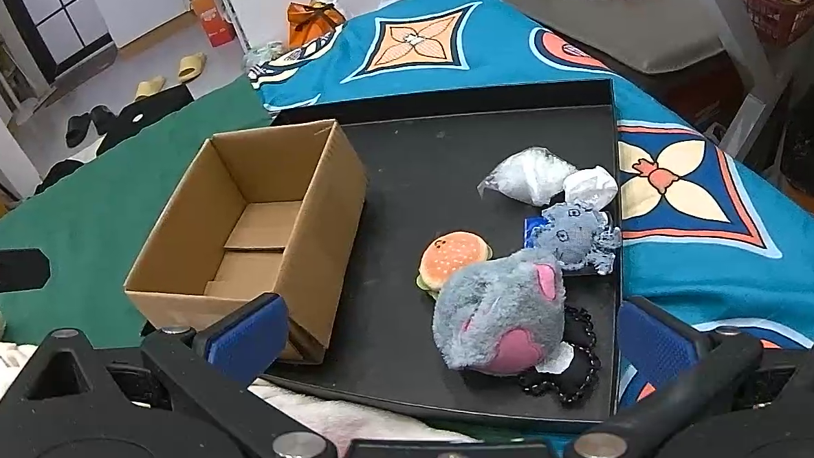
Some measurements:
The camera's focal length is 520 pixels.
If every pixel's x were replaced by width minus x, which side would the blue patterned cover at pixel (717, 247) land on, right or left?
Left.
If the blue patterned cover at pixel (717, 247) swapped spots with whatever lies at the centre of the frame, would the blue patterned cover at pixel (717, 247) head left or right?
Left.
